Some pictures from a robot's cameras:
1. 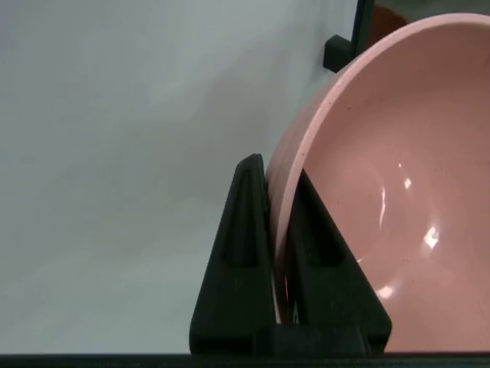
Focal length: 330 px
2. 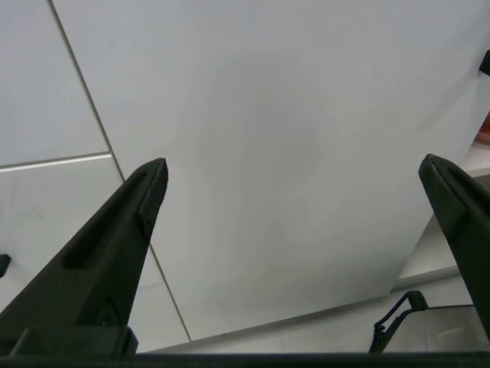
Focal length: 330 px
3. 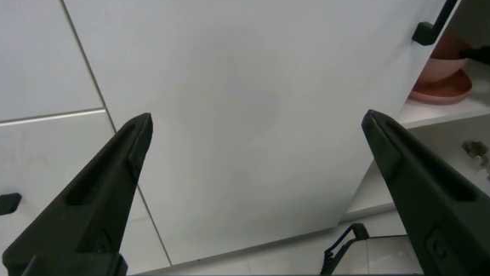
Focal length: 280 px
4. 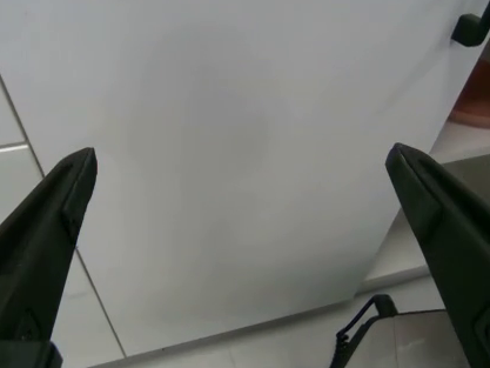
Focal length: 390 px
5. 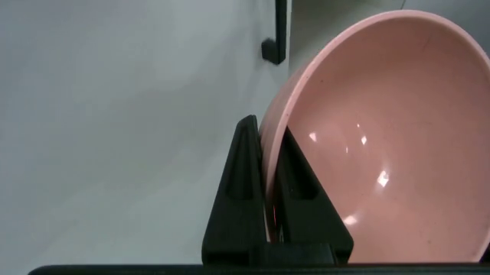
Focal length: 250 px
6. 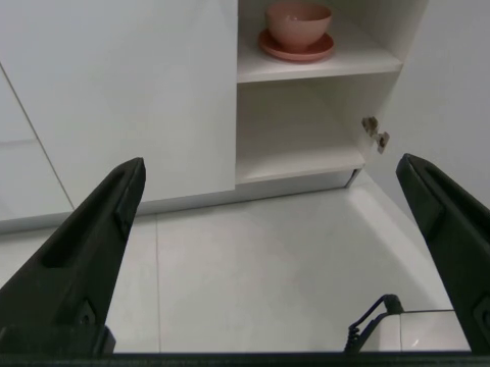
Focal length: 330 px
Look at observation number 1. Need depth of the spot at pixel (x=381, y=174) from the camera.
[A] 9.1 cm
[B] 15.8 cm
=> B
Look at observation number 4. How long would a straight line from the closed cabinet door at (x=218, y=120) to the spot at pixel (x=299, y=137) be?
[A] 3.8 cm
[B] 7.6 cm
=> B
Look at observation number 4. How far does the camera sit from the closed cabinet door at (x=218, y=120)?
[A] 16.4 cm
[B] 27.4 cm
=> B
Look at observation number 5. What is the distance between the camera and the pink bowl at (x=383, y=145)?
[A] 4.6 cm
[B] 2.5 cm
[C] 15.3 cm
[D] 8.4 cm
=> C
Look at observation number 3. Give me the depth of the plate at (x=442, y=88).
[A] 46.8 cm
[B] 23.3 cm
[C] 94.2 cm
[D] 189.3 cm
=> A
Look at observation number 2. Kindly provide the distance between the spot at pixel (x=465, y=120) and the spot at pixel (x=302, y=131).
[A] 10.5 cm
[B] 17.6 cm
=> B
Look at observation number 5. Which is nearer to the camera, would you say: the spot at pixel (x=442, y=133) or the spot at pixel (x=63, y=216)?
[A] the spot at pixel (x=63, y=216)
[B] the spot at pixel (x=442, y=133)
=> B
